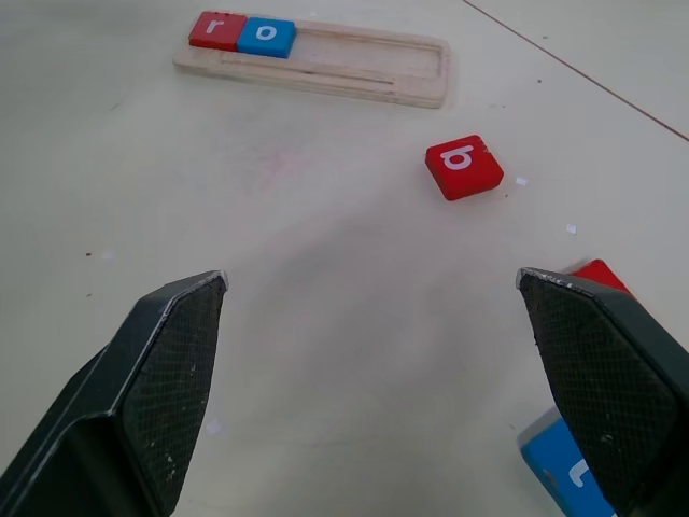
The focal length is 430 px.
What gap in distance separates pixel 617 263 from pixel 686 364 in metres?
0.139

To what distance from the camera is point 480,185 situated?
0.670 ft

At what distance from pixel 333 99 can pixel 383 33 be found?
68 mm

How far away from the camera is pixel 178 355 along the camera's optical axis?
0.237 feet

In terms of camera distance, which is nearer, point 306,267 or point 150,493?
point 150,493

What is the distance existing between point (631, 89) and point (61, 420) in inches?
11.77

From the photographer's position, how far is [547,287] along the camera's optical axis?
0.091m

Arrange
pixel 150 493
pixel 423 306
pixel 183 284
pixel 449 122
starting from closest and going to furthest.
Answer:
pixel 150 493
pixel 183 284
pixel 423 306
pixel 449 122

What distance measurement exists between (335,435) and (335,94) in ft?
0.619

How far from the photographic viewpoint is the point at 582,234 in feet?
0.623

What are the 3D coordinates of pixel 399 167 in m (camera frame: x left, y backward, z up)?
(-0.031, -0.217, 0.047)

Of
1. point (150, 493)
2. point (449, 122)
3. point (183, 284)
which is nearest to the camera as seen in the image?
point (150, 493)

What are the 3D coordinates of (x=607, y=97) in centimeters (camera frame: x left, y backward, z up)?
(-15.2, -23.7, 9.1)

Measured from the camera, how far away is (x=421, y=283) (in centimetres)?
17.9

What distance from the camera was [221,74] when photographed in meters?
0.258

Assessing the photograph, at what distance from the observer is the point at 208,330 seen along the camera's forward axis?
3.52 inches

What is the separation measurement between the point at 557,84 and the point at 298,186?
0.164 metres

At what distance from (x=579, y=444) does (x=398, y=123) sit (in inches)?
7.49

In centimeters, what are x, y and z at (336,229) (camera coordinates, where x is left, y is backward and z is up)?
(0.1, -19.8, 1.3)

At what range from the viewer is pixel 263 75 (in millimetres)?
256

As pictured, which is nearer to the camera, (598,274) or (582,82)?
(598,274)

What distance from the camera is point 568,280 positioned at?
0.087 meters

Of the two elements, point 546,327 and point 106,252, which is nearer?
point 546,327
